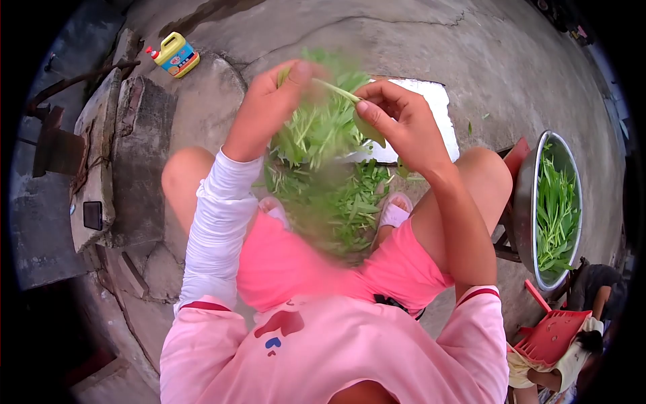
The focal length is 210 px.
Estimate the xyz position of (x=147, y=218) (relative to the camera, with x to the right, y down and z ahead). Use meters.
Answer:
(-0.614, 0.052, 0.519)

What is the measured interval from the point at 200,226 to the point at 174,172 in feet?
0.359

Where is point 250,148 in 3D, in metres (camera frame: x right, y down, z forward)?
(-0.073, -0.054, 0.191)

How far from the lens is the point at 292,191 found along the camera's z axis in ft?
2.092

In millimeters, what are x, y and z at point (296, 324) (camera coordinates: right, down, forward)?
(-36, 158, 235)

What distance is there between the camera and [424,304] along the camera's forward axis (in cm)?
35.4

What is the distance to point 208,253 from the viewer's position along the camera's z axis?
0.745 feet

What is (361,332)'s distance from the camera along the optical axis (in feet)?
0.743

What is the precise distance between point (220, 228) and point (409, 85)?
28.39 inches

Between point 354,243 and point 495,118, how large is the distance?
0.802 meters

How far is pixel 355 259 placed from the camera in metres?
0.664

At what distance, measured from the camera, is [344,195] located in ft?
2.011

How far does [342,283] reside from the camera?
1.286 ft

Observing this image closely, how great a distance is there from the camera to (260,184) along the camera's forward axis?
64.7cm

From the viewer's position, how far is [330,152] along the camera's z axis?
49.2cm
